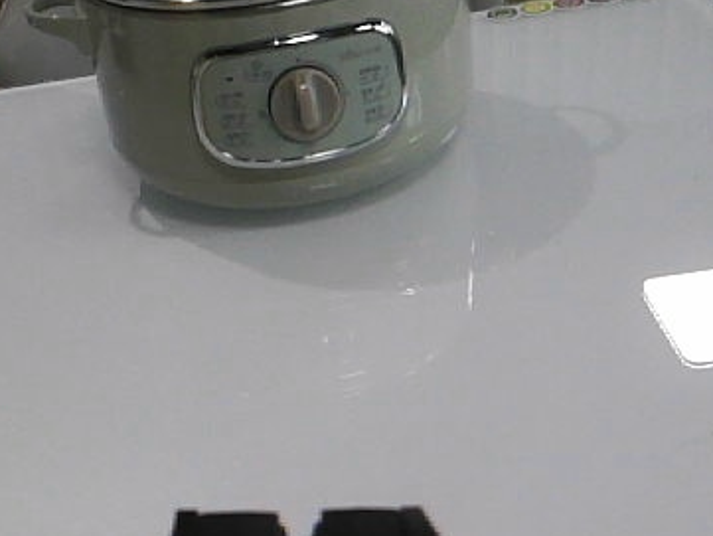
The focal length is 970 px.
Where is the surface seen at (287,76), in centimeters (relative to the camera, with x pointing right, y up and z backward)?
(-3.8, 10.3, -53.1)

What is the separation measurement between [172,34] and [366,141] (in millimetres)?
123

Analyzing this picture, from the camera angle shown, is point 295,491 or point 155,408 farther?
point 155,408

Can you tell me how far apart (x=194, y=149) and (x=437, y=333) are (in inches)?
7.20

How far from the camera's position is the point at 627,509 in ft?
1.293

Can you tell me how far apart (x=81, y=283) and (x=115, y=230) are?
0.196 ft

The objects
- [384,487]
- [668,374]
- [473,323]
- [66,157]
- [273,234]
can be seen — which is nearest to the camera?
[384,487]

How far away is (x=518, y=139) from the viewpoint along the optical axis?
665 millimetres

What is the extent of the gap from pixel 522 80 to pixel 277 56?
0.881ft

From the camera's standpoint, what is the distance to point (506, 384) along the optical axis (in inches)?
18.10

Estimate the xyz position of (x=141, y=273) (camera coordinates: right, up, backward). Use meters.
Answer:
(-0.129, -0.003, -0.575)

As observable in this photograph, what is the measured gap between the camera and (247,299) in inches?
21.22

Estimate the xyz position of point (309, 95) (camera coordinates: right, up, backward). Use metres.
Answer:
(-0.026, 0.093, -0.535)

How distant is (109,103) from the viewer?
602 mm

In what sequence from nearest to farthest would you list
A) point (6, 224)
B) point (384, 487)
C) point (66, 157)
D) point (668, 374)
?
point (384, 487) → point (668, 374) → point (6, 224) → point (66, 157)

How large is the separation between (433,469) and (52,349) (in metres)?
0.228

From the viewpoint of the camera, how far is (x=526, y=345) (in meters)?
0.483

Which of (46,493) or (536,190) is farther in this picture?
(536,190)

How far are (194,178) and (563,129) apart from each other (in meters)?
0.254

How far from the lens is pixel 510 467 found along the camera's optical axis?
41.5 centimetres

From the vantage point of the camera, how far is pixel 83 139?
28.95 inches

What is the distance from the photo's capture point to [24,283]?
0.578 meters

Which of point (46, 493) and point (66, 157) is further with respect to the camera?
point (66, 157)
